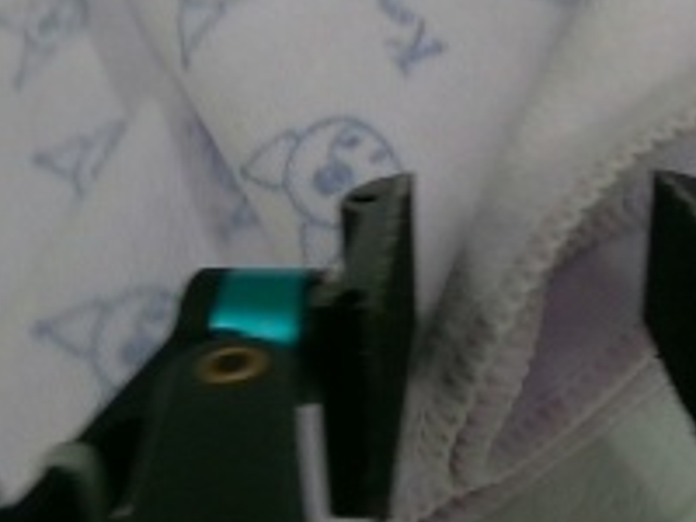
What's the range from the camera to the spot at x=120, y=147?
Around 176 mm.

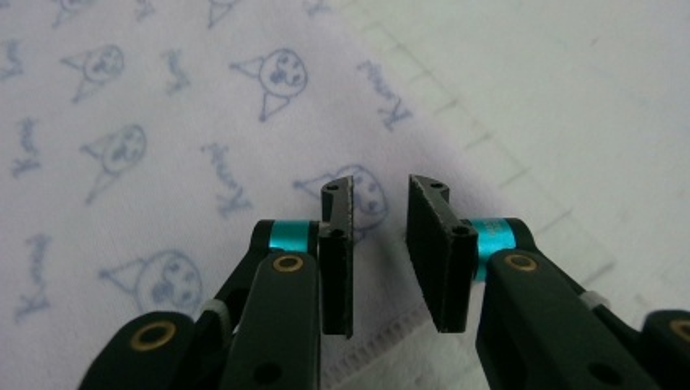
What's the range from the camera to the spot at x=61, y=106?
Around 157 mm.

